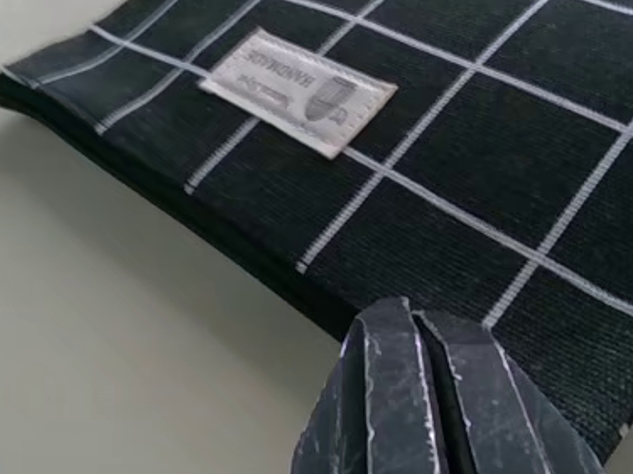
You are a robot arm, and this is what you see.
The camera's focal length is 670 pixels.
From where the picture was taken, the spot at pixel (294, 319) is about 0.16 m away.
From the look of it, the spot at pixel (119, 348) is 0.17 m from the camera.
The range from the camera to the spot at pixel (456, 257) is 0.13 m.
From the lens, the spot at pixel (436, 402) is about 0.07 m away.
Comparing how far the spot at pixel (476, 157) and the spot at pixel (68, 333) are from the camera, the farther is the spot at pixel (68, 333).
In camera coordinates, the spot at pixel (483, 360) has a depth of 0.07 m.
